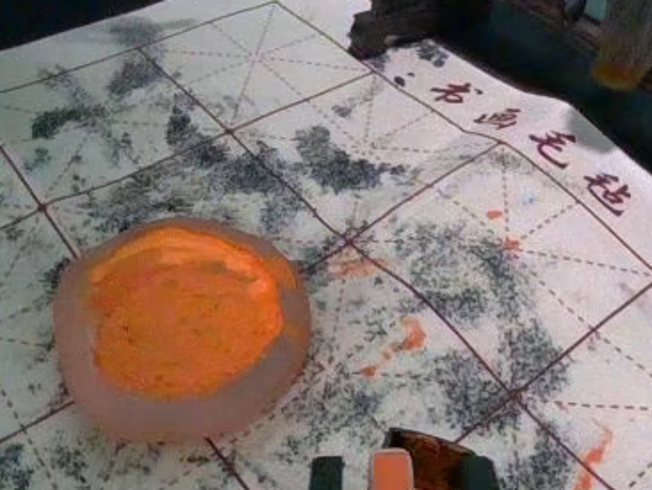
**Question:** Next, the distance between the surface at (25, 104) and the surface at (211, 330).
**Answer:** 8 inches

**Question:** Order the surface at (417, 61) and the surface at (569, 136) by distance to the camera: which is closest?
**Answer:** the surface at (569, 136)

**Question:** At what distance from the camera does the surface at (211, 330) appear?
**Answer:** 10 inches

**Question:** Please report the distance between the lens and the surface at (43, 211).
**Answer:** 13 inches

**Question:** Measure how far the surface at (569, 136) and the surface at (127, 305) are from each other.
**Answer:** 9 inches

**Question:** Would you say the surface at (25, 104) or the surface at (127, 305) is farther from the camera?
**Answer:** the surface at (25, 104)

